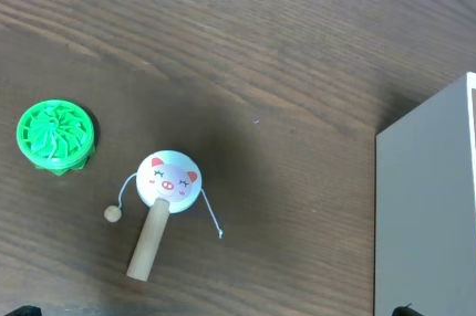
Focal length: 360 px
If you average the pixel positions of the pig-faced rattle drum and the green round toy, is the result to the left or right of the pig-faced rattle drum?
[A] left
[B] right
[A] left

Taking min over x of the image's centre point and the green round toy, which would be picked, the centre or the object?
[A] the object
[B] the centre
[A] the object

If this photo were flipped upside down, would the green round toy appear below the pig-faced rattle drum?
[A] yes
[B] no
[A] yes

